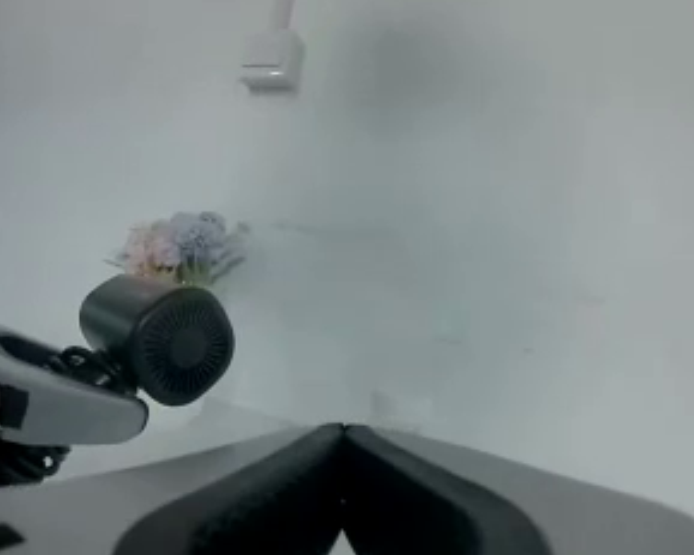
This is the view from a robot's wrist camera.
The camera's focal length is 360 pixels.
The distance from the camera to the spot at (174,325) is 199 mm.
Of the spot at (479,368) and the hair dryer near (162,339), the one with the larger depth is the spot at (479,368).
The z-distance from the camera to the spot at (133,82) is 611 mm.
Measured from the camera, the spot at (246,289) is 584 mm away.
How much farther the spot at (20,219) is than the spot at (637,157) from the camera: 263 mm.
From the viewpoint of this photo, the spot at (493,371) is 511 mm away.
